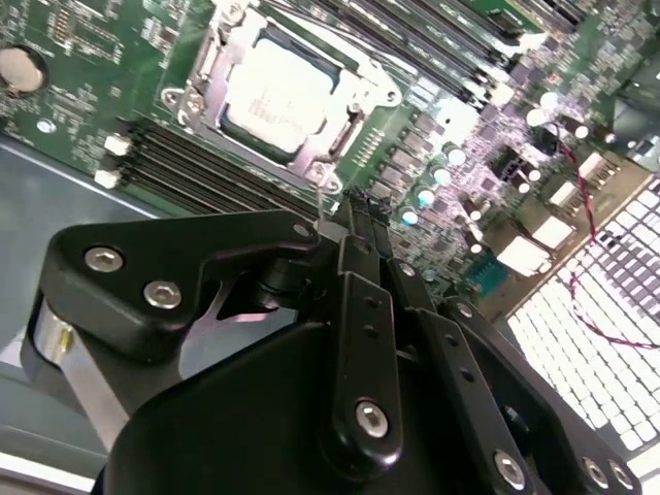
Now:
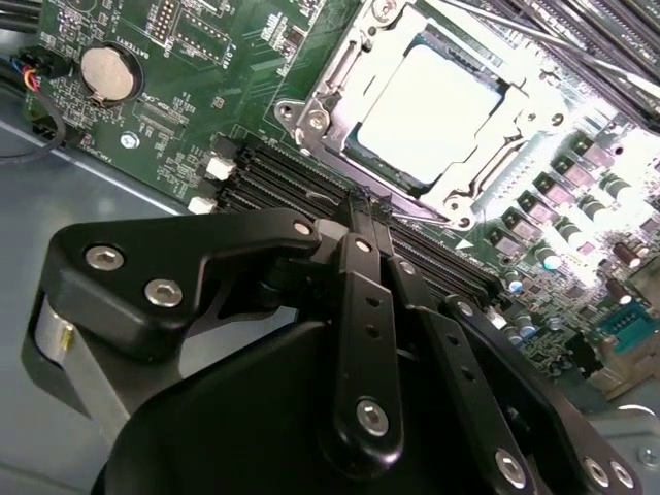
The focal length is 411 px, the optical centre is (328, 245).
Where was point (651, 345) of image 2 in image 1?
[502, 288]
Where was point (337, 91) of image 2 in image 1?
[206, 78]
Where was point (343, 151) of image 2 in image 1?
[219, 128]
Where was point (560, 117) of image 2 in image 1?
[393, 94]
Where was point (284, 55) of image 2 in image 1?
[162, 51]
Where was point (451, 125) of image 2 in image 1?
[301, 103]
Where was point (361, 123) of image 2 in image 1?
[229, 104]
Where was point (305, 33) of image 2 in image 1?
[176, 32]
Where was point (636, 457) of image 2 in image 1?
hidden
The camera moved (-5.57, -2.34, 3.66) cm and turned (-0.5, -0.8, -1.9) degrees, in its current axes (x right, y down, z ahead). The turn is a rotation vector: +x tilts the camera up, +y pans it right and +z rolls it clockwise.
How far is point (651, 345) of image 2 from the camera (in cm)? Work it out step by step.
In image 1: (502, 288)
Lens distortion: small
With the camera's turn undone = (502, 288) rotated by (0.5, 0.8, 1.9) degrees = (507, 290)
Shift in x = 507 - 651 = -144 px
Pixels from centre = 507 - 328 = 179 px
Depth = (focal length * move right - pixels from centre * move ahead) / shift = (411 * (-5.57) - 179 * 3.66) / (-144) = (-2289.27 - 655.14) / (-144) = -2944.41 / (-144) = 20.4 cm
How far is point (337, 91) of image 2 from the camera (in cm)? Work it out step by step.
In image 1: (206, 78)
Lens distortion: small
With the camera's turn undone = (206, 78) rotated by (0.5, 0.8, 1.9) degrees = (217, 71)
Shift in x = 217 - 337 = -120 px
Pixels from centre = 217 - 328 = -111 px
Depth = (focal length * move right - pixels from centre * move ahead) / shift = (411 * (-5.57) - (-111) * 3.66) / (-120) = (-2289.27 - (-406.26)) / (-120) = -1883.01 / (-120) = 15.7 cm
